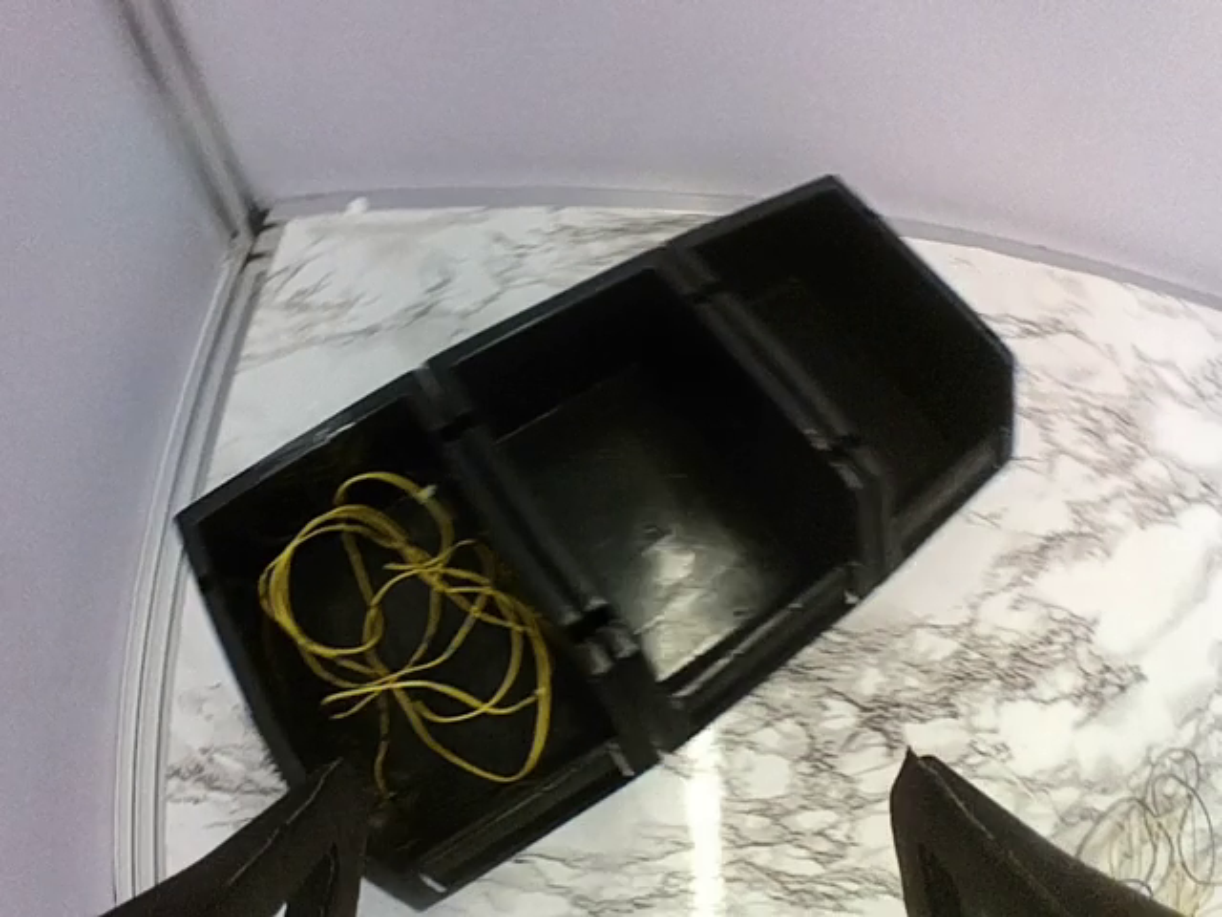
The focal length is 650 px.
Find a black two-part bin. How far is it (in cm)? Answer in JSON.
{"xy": [701, 447], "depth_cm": 32.7}
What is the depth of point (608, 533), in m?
0.307
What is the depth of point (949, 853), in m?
0.072
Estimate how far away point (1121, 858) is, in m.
0.245
